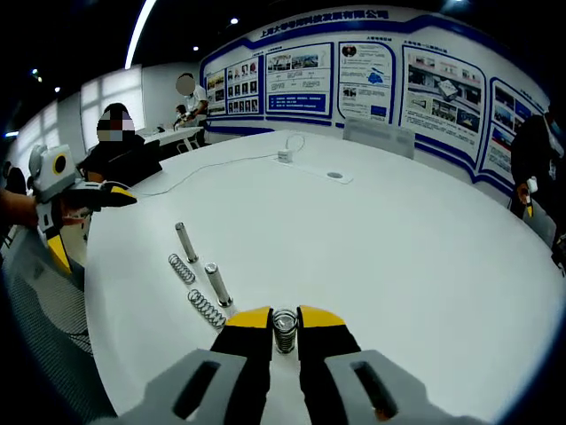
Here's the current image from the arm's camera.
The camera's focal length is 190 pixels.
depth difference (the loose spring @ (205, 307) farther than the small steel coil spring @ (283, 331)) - 62 mm.
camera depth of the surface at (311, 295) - 186 mm.
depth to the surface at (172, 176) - 509 mm.
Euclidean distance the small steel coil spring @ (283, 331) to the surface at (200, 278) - 144 mm.
